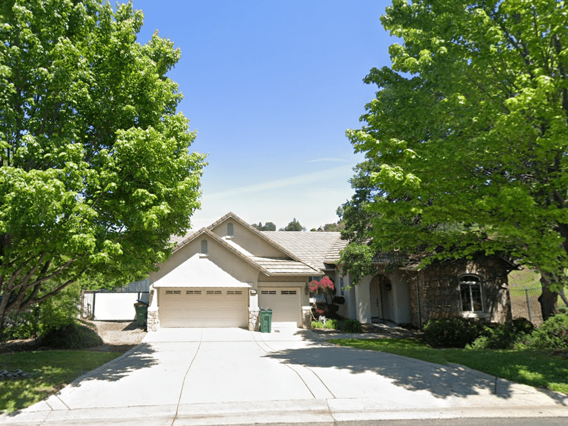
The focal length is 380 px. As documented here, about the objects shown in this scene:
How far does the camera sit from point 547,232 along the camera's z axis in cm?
996

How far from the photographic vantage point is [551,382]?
8.81m

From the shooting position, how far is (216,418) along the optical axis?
7182 mm

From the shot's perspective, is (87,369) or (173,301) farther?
(173,301)

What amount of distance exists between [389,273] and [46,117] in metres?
17.9

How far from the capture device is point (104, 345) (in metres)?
15.0

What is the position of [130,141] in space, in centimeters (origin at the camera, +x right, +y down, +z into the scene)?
(-359, -167, 869)

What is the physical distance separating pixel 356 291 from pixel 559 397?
13336 mm

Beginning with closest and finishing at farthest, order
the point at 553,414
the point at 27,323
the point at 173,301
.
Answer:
the point at 553,414 → the point at 27,323 → the point at 173,301

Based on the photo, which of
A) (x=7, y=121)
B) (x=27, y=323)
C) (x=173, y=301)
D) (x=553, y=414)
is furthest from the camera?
(x=173, y=301)

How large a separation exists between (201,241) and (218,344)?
6131 mm

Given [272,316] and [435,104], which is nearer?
[435,104]

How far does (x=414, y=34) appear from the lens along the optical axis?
10.8 m

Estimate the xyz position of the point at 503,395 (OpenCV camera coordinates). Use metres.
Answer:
(4.68, 3.90, 8.22)

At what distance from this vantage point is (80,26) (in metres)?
9.83

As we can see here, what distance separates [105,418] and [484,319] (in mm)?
17716

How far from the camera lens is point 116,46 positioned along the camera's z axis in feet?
31.5

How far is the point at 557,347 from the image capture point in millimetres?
12191

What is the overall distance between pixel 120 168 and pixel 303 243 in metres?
19.4

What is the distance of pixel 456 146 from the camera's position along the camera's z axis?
9.80m

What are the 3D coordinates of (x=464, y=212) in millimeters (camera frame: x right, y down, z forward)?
(4814, -5, 10223)

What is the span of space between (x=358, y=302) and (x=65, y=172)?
56.0 ft

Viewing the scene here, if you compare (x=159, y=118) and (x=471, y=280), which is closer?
(x=159, y=118)
